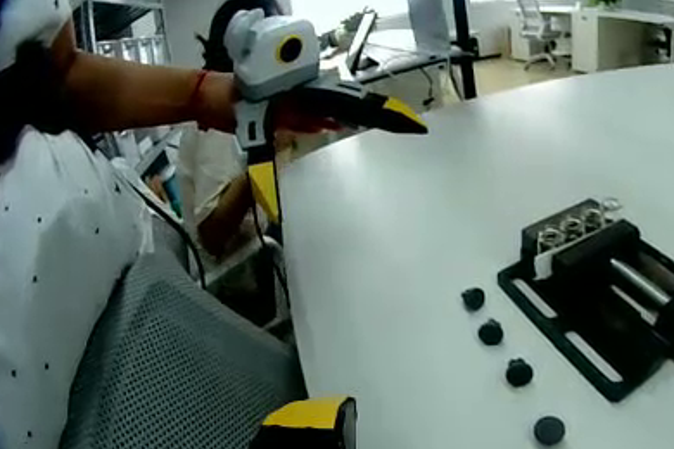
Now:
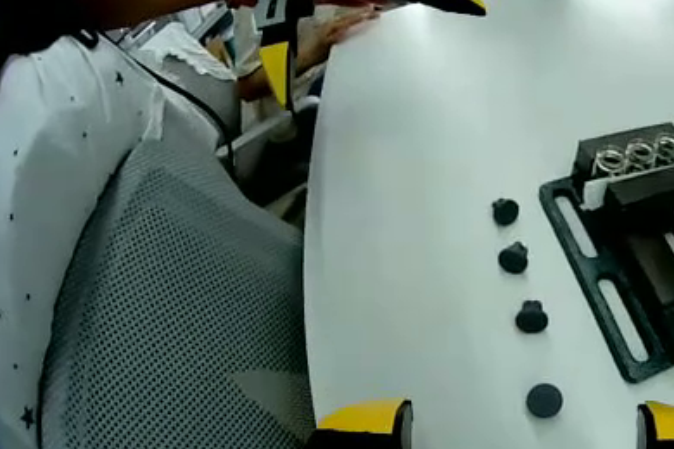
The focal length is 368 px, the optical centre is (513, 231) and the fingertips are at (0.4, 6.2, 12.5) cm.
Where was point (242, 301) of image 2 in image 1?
[249, 404]
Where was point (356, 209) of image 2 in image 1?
[341, 318]
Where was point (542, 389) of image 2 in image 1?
[545, 422]
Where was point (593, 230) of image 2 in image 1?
[548, 297]
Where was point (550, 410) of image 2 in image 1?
[556, 436]
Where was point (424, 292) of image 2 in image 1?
[419, 373]
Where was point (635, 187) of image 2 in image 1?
[574, 252]
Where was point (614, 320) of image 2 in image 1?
[586, 358]
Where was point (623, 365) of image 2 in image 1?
[604, 389]
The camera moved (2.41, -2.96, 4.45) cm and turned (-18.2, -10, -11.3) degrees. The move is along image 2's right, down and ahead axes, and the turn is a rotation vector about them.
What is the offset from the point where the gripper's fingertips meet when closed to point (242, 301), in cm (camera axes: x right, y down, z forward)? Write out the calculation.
Same point in image 1: (249, 404)
Lens distortion: too large to triangulate
Depth by eye ≈ 19.5 cm
Right of the camera ≈ -18.2 cm
Down from the camera ≈ 4.7 cm
From the fingertips = (right, down, depth) - fingertips = (-18.2, 4.7, 19.5) - (0.4, 6.2, 12.5) = (-18.6, -1.5, 7.0) cm
Between the fingers? no
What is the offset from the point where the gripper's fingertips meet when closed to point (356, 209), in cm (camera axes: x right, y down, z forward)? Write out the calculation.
Same point in image 1: (341, 318)
Lens distortion: too large to triangulate
Depth by eye ≈ 27.0 cm
Right of the camera ≈ -12.3 cm
Down from the camera ≈ -1.7 cm
From the fingertips = (right, down, depth) - fingertips = (-12.3, -1.7, 27.0) - (0.4, 6.2, 12.5) = (-12.7, -7.9, 14.5) cm
Between the fingers? no
